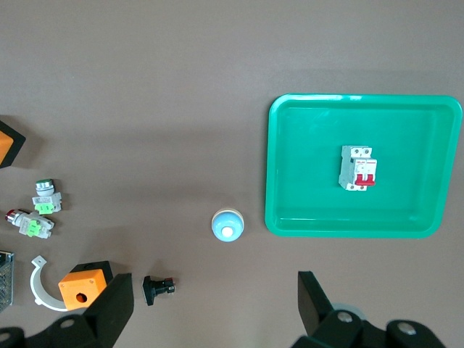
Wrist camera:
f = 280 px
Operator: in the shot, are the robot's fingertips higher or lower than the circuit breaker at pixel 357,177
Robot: lower
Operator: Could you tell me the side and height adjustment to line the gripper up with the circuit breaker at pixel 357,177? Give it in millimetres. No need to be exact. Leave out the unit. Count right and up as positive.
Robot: 220, 21
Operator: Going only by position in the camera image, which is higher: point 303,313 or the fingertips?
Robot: the fingertips
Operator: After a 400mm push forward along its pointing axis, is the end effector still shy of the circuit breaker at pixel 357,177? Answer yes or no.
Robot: no
